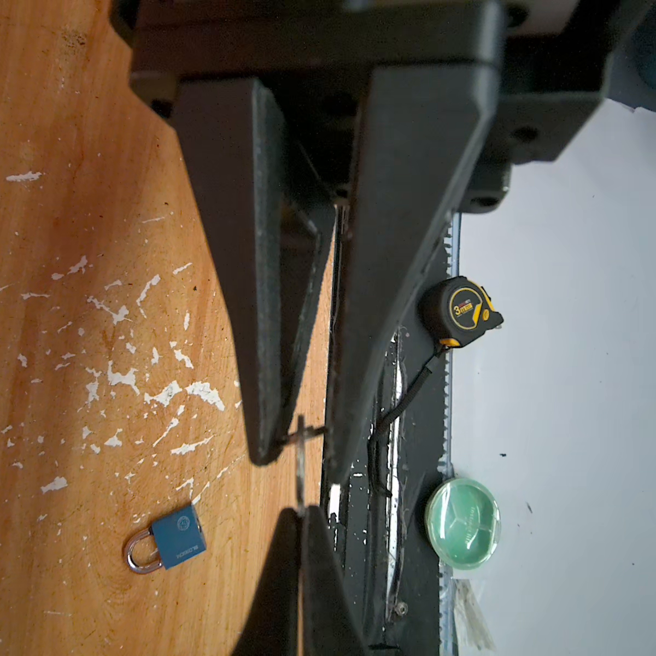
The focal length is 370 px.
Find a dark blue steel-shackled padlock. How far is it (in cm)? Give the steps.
Position in the image: (177, 531)
Endpoints: (126, 562), (199, 526)
Size in pixels = √((199 − 126)² + (562 − 526)²) = 81 px
Physical size ≈ 6.6 cm
Depth = focal length × physical size / size in pixels = 370 × 6.6 / 81 = 30.1 cm
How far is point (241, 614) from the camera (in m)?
0.321
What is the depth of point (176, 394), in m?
0.334
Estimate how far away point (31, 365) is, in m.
0.315
